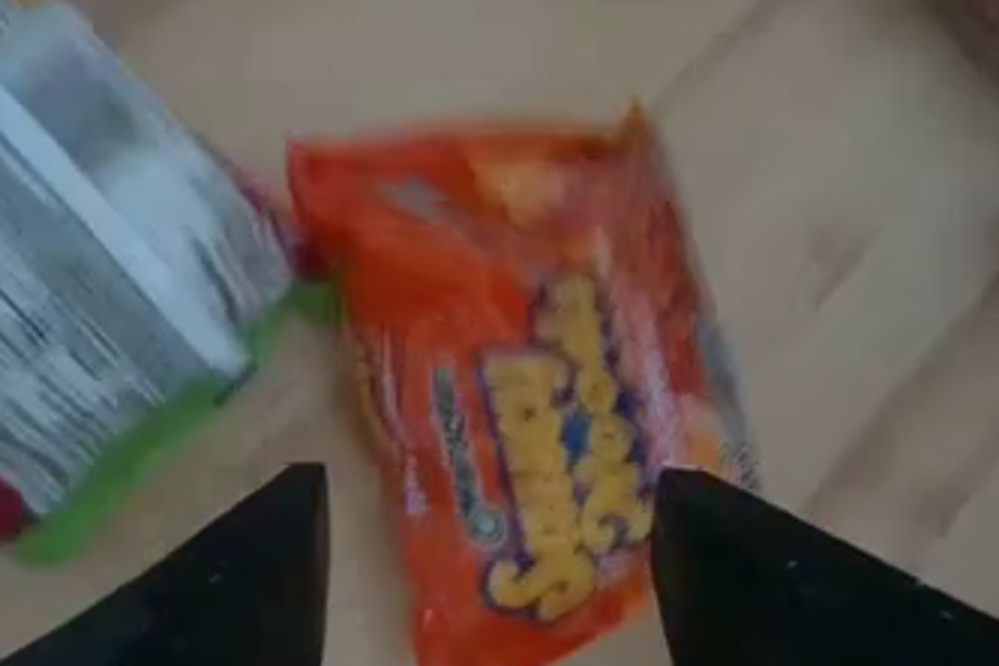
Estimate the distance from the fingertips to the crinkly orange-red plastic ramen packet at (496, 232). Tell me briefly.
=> About 15.2cm straight-line.
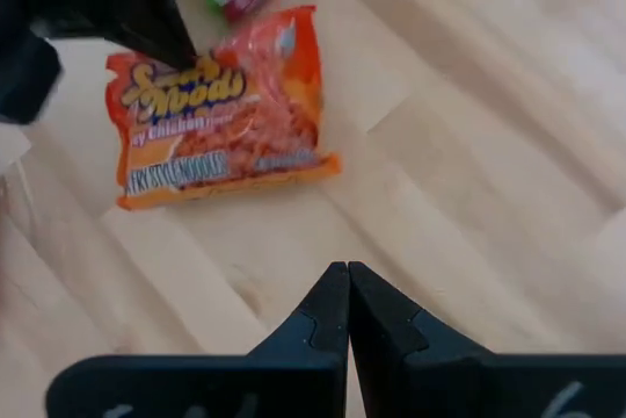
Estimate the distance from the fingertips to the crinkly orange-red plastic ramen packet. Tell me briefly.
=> About 15.6cm straight-line.
